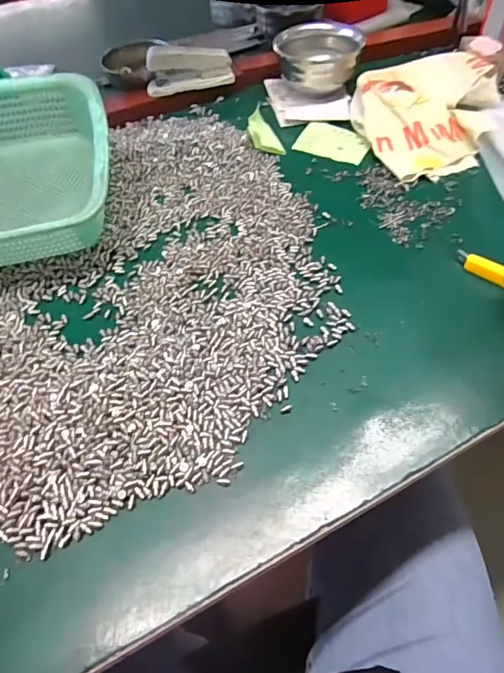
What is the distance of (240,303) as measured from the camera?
1.415 feet

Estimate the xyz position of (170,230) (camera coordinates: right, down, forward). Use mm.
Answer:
(-93, -121, 506)

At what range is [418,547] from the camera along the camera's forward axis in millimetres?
448

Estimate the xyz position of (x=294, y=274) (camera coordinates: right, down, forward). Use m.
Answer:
(0.043, -0.063, 0.450)

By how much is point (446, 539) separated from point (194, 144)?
0.537 m

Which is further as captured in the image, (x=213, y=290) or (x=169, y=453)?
(x=213, y=290)

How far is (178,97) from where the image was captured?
64.7 cm

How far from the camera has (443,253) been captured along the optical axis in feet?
1.484

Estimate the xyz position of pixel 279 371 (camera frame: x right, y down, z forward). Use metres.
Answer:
(0.024, 0.030, 0.384)

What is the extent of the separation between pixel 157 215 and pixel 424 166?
0.329 metres

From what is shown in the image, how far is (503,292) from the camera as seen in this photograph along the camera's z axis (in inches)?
16.16

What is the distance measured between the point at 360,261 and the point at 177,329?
20.0cm

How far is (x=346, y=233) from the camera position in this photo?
48.3cm

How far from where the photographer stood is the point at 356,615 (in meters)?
0.454

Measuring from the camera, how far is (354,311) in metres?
0.418

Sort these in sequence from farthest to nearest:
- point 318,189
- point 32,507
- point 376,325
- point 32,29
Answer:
point 32,29 > point 318,189 > point 376,325 > point 32,507

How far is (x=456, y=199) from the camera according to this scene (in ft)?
1.642

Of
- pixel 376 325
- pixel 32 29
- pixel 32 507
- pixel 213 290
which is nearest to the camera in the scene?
pixel 32 507

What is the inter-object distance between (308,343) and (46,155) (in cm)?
39.2

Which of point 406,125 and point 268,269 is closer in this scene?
point 268,269

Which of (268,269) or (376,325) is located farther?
(268,269)

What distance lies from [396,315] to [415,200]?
0.174 meters

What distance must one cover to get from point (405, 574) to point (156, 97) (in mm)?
679
